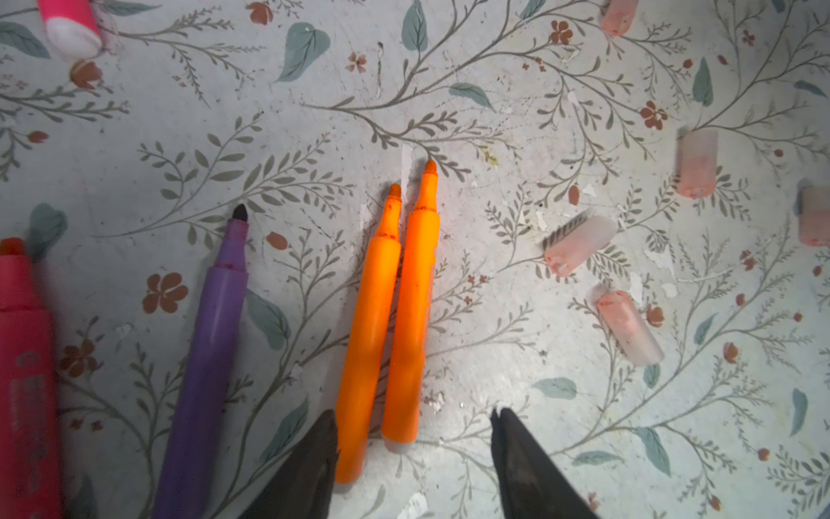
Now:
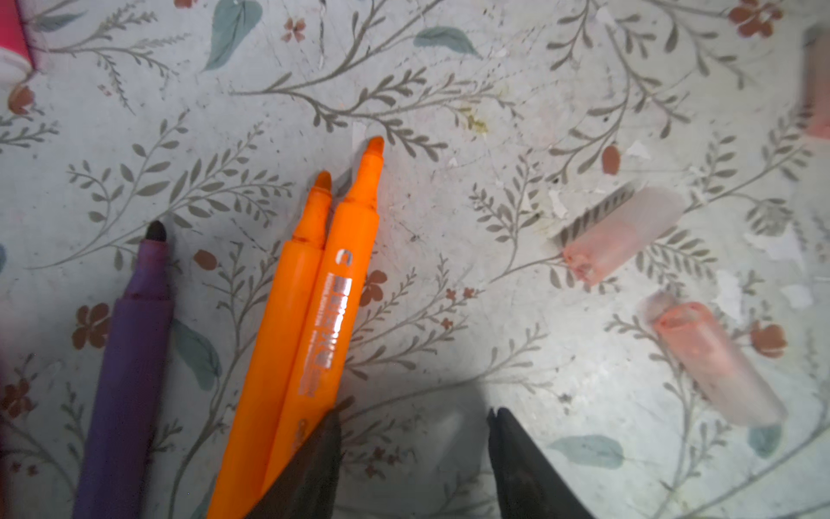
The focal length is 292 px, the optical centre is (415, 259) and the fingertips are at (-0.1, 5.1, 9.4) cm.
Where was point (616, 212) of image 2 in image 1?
[576, 230]
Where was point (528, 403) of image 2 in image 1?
[520, 357]
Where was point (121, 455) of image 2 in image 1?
[210, 401]
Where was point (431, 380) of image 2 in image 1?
[456, 341]
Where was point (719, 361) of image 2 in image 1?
[632, 326]
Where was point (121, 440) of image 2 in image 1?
[210, 388]
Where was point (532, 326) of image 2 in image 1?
[523, 304]
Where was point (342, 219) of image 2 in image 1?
[420, 222]
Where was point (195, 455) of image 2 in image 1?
[265, 404]
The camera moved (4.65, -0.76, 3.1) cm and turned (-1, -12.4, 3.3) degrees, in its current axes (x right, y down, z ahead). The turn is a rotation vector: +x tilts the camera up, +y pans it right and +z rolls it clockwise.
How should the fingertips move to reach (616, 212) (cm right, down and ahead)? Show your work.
In image 1: (576, 230)
Lens distortion: small
Without the rotation = (576, 230) rotated by (1, 12.4, -3.3) degrees = (669, 207)
Parallax in x = 669 - 616 = 53 px
Pixels from centre = 669 - 415 = 254 px
Depth = (focal length * move right - pixels from centre * move ahead) / parallax = (292 * 4.65 - 254 * 3.1) / 53 = (1357.8 - 787.4) / 53 = 570.4 / 53 = 10.8 cm
Right of the camera = (x - centre x) * depth / focal length = (616 - 415) * 10.8 / 292 = 7.4 cm
Down from the camera = (y - centre y) * depth / focal length = (212 - 259) * 10.8 / 292 = -1.7 cm
From the fingertips = (right, down, depth) - fingertips = (7.4, -1.7, 10.8) - (-0.1, 5.1, 9.4) = (7.5, -6.8, 1.4) cm
If I closed now, would that point be between the fingertips? no
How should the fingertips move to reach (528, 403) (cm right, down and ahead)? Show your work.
In image 1: (520, 357)
Lens distortion: small
Without the rotation = (520, 357) rotated by (1, 12.4, -3.3) degrees = (604, 353)
Parallax in x = 604 - 528 = 76 px
Pixels from centre = 604 - 415 = 189 px
Depth = (focal length * move right - pixels from centre * move ahead) / parallax = (292 * 4.65 - 189 * 3.1) / 76 = (1357.8 - 585.9) / 76 = 771.9 / 76 = 10.2 cm
Right of the camera ~ 3.9 cm
Down from the camera ~ 4.7 cm
From the fingertips = (right, down, depth) - fingertips = (3.9, 4.7, 10.2) - (-0.1, 5.1, 9.4) = (4.0, -0.4, 0.8) cm
If I closed now, would that point be between the fingertips? maybe
